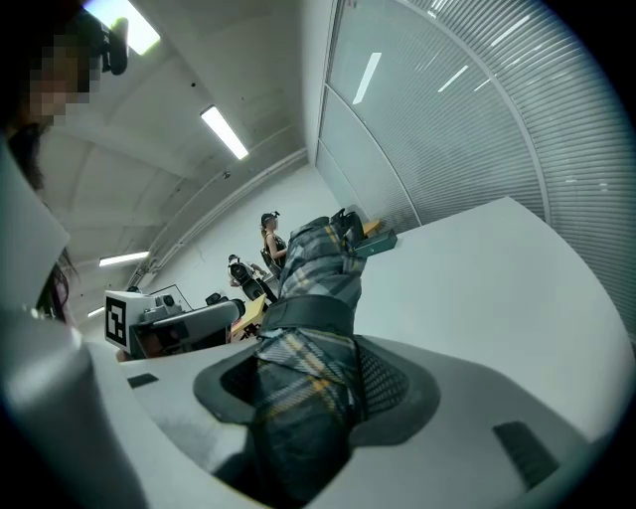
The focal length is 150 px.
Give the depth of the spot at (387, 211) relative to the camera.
177 centimetres

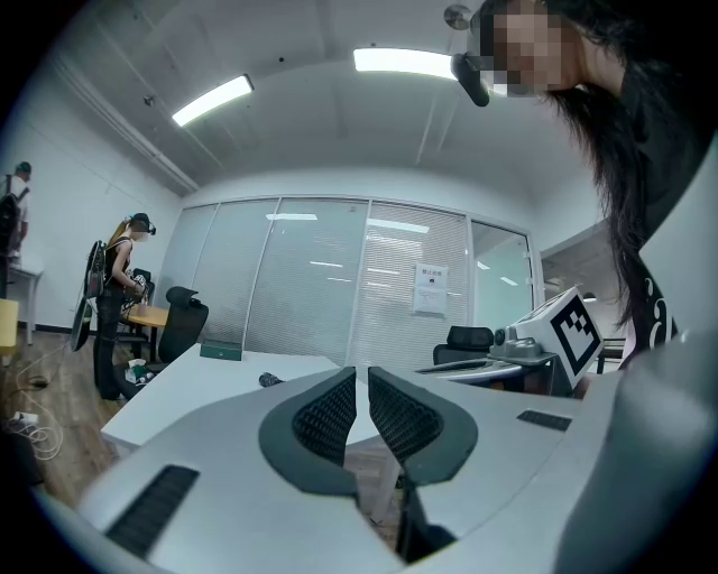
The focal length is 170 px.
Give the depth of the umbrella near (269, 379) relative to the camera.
63 centimetres

